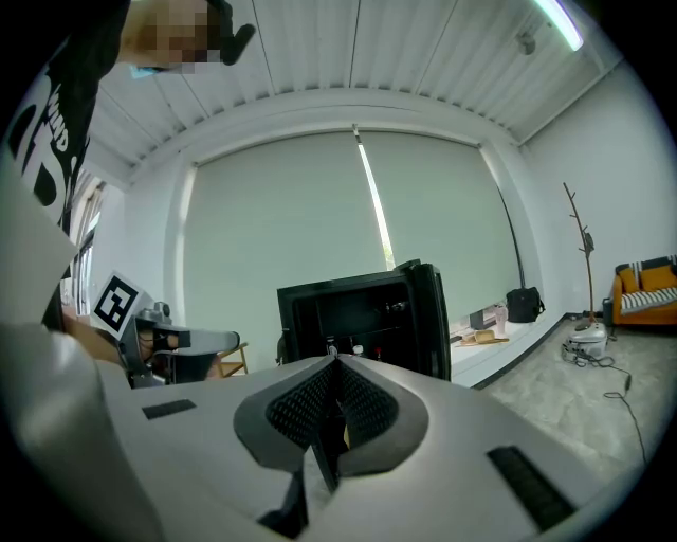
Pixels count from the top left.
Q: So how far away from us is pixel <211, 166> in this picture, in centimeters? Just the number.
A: 114.9
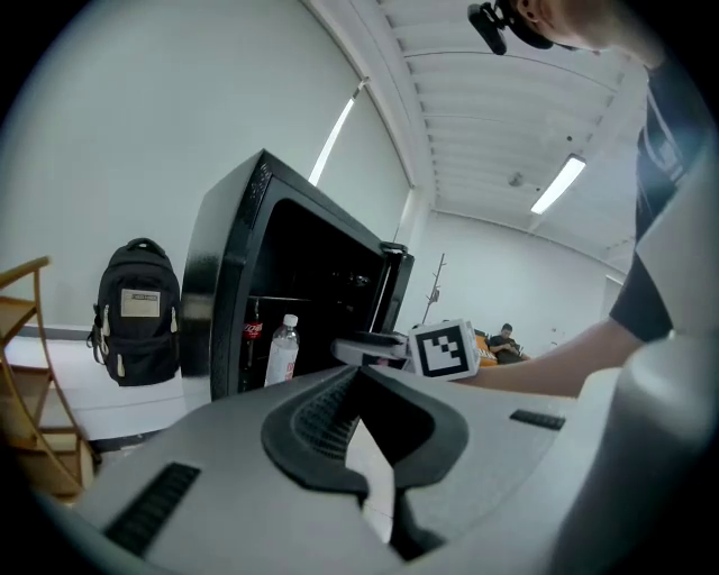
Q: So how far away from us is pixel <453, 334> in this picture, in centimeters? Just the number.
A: 15.9
